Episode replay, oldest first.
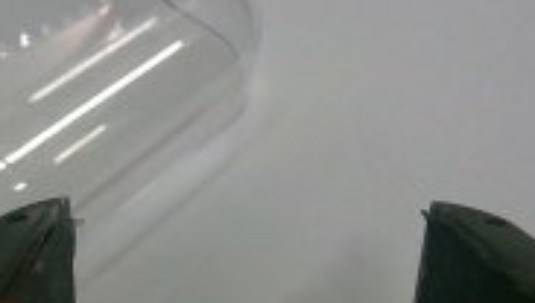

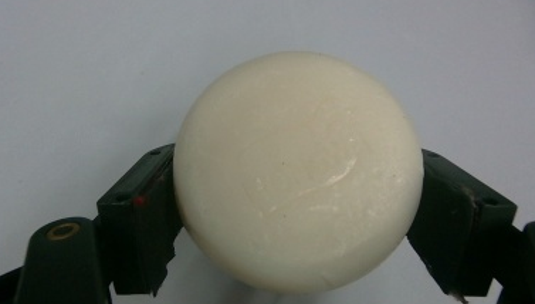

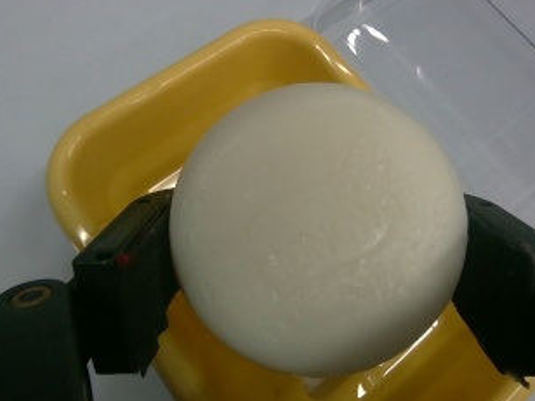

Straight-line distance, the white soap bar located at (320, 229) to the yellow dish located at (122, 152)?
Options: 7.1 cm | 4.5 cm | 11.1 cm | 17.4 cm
7.1 cm

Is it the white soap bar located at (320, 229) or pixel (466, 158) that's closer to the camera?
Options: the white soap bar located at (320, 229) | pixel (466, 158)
the white soap bar located at (320, 229)

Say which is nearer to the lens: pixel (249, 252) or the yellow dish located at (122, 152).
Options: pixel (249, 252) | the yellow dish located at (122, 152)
pixel (249, 252)

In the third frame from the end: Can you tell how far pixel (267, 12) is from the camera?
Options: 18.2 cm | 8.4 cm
18.2 cm

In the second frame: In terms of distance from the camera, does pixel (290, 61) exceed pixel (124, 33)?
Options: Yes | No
No

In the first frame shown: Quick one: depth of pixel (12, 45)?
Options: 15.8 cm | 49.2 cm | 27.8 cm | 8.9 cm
15.8 cm

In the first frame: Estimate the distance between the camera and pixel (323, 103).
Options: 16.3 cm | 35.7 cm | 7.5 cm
16.3 cm

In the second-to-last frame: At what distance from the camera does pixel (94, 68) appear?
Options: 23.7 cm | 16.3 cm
16.3 cm

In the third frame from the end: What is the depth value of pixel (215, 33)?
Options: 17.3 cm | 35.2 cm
17.3 cm

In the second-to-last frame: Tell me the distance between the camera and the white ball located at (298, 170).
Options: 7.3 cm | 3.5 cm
7.3 cm

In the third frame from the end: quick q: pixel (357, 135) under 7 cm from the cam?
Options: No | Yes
No

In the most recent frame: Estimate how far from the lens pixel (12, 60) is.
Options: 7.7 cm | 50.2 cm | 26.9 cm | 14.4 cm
14.4 cm

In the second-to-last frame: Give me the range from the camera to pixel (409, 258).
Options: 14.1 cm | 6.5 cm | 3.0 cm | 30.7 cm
14.1 cm

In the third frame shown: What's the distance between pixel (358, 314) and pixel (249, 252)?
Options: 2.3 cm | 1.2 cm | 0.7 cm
2.3 cm

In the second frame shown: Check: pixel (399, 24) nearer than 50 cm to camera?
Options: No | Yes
Yes

